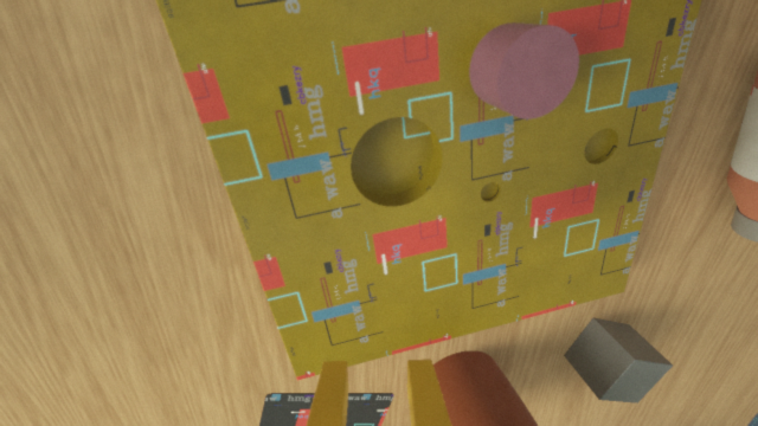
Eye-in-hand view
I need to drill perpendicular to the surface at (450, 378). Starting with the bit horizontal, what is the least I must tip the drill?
about 4 deg
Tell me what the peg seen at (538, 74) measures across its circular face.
about 3.0 cm
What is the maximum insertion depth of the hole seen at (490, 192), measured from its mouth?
about 0.3 cm
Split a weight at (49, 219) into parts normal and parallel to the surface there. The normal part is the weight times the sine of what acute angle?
about 90 deg
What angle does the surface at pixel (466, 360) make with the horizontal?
about 85 deg
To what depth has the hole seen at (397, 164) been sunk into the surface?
about 1.2 cm
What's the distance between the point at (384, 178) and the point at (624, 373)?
about 20.6 cm
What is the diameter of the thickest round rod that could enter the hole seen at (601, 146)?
about 1.7 cm
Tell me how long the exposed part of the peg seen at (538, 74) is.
about 2.2 cm
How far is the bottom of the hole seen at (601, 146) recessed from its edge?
about 0.4 cm
